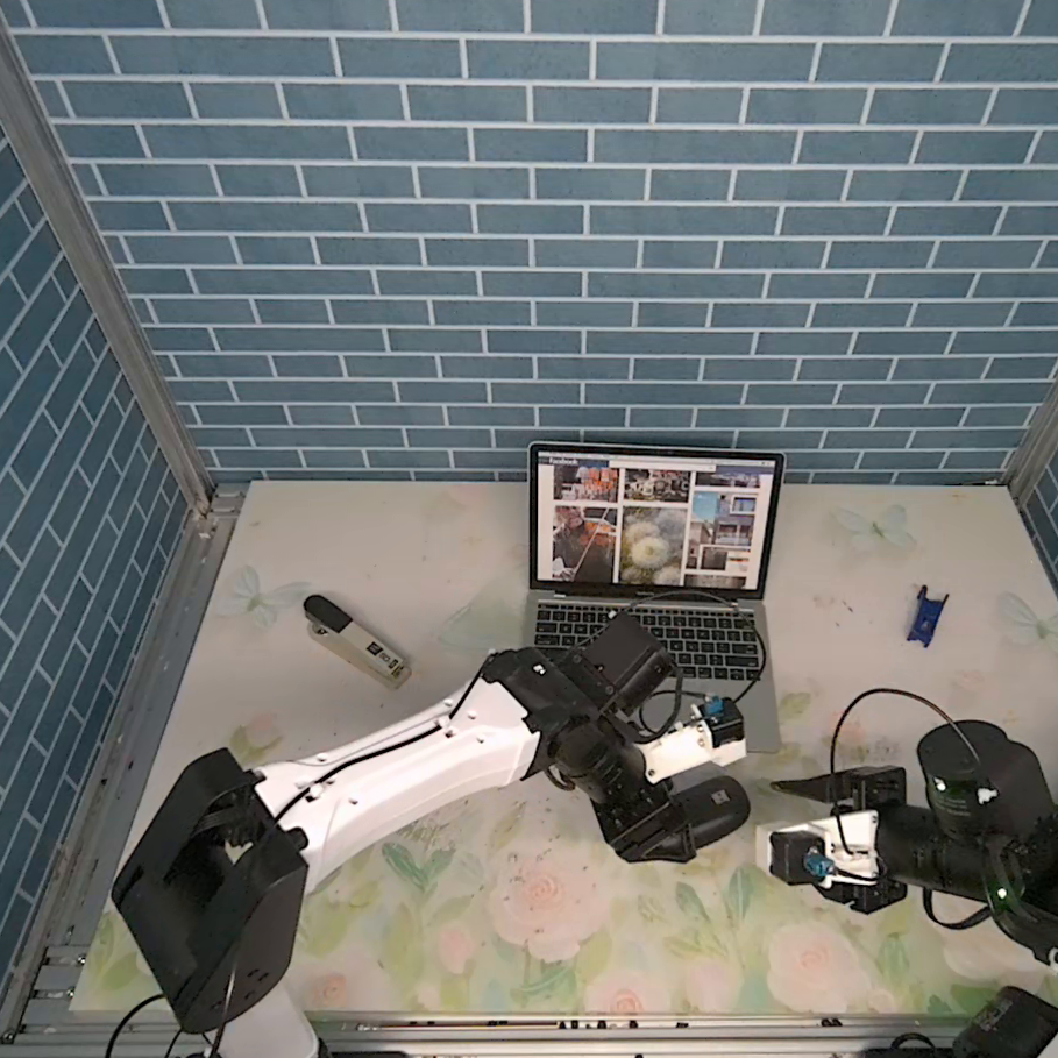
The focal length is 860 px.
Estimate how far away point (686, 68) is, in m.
0.835
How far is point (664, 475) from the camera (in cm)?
101.4
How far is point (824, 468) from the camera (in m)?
1.246
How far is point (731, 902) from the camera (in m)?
0.865
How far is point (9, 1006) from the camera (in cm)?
84.3
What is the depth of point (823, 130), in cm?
87.9
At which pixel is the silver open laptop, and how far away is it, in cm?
(689, 531), 104.8 cm
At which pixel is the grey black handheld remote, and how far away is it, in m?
(327, 622), 1.026 m
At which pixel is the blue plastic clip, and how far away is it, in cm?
(929, 609), 108.3 cm
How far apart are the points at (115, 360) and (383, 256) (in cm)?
36.7
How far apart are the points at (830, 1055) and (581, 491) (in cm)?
63.2
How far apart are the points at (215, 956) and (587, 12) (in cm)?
82.2
